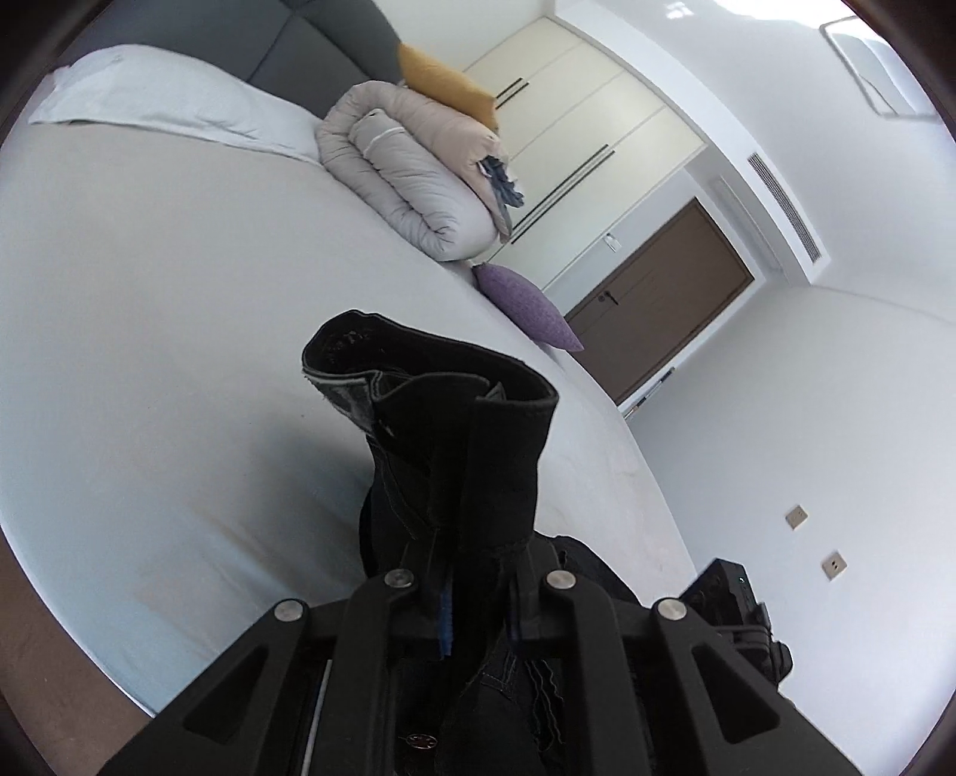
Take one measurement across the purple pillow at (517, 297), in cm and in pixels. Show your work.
Actual size ~ 45.6 cm
Edges: (482, 264), (574, 351)
Size in pixels = sqrt((574 - 482)**2 + (351 - 264)**2) = 127 px
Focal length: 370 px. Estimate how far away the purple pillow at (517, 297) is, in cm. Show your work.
Depth = focal length * actual size / size in pixels = 370 * 45.6 / 127 = 132.9 cm
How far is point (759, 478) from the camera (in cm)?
172.1
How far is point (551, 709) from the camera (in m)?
0.194
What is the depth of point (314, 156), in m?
0.961
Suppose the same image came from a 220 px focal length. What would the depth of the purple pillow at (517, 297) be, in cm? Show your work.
Depth = focal length * actual size / size in pixels = 220 * 45.6 / 127 = 79.0 cm
